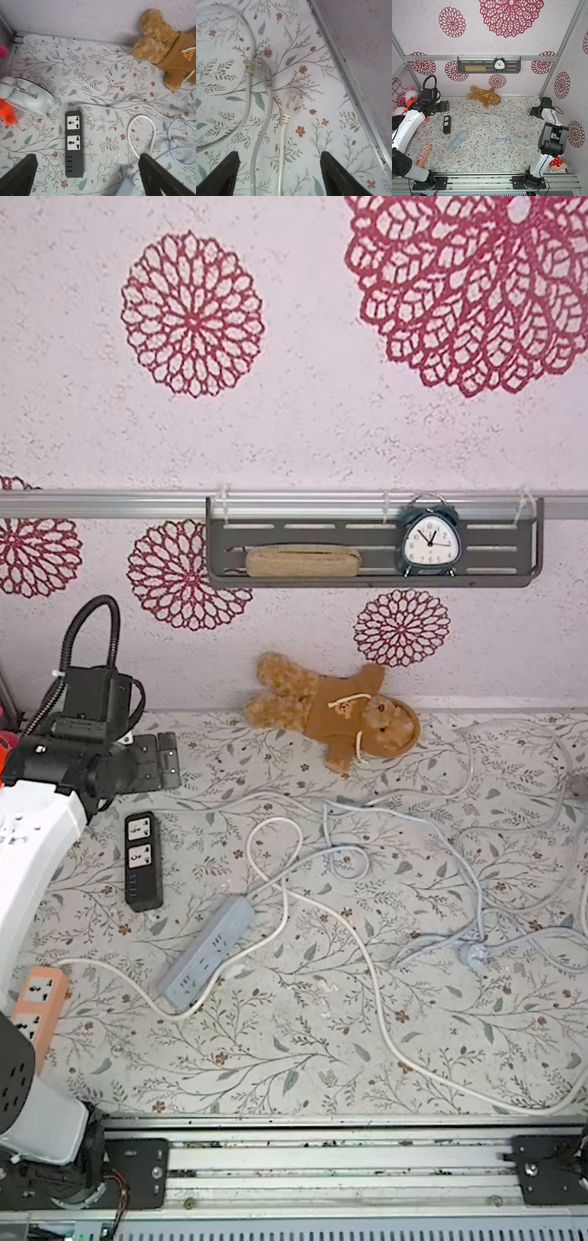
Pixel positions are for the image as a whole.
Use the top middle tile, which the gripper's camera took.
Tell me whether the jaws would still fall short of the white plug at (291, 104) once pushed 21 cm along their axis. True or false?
false
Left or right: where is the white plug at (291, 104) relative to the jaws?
Hmm, right.
